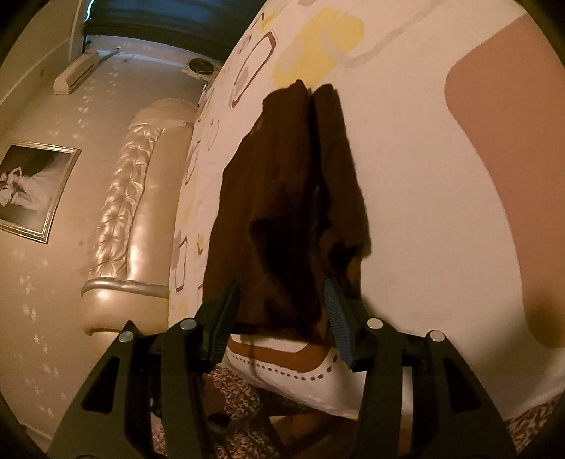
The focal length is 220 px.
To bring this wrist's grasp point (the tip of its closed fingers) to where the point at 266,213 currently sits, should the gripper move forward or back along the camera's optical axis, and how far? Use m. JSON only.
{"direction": "forward", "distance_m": 0.032}

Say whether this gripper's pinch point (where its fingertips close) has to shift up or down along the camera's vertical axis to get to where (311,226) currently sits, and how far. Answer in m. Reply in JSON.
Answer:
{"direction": "up", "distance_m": 0.038}

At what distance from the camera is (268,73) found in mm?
348

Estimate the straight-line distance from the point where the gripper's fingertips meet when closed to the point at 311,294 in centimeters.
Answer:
3.5

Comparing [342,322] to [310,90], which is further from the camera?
[310,90]

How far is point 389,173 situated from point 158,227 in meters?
1.228

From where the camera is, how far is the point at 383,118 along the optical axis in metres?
0.128

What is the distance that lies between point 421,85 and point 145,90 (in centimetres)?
254.9

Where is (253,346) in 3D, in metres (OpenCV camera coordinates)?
(-0.033, 0.135, 0.223)

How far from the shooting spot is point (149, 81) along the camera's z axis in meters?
1.671

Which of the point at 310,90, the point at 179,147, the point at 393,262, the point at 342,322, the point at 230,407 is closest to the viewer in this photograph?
the point at 342,322

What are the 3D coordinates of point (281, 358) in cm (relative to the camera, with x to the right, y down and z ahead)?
(-0.1, 12.1, 17.7)

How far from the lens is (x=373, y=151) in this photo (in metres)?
0.134

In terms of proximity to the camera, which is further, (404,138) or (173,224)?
(173,224)

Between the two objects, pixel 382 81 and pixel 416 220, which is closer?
pixel 416 220

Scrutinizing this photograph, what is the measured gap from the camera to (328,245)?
0.144 m

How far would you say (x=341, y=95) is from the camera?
16.8 cm

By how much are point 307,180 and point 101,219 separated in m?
1.412

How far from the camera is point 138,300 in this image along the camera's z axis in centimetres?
88.0

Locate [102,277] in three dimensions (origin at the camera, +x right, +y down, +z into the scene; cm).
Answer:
(-97.1, 26.5, 85.0)

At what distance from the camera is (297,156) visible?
0.166m

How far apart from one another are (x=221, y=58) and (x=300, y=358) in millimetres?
3046

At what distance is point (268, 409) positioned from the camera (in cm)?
35.8

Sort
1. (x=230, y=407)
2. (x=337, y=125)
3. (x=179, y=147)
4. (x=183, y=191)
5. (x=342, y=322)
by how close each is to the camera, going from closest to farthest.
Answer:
(x=342, y=322) < (x=337, y=125) < (x=230, y=407) < (x=183, y=191) < (x=179, y=147)

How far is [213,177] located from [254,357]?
0.439 meters

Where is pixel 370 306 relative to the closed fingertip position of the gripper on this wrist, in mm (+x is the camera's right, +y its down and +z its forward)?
(52, 11, -11)

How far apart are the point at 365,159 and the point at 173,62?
10.290 ft
